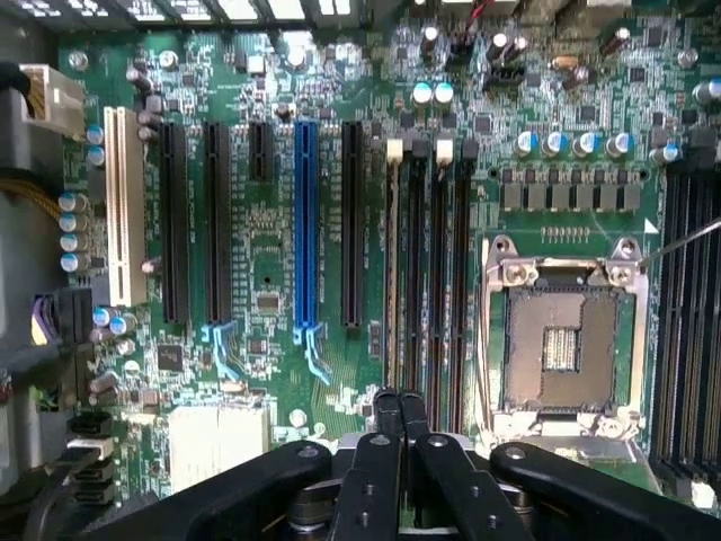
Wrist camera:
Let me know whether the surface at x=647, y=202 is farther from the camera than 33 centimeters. no
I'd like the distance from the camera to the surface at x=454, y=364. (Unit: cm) about 20.2 centimeters
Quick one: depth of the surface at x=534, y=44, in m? about 0.192 meters
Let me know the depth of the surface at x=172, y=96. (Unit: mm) about 200 millimeters
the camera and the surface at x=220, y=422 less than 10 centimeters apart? no
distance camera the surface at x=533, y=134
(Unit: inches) about 7.4 inches
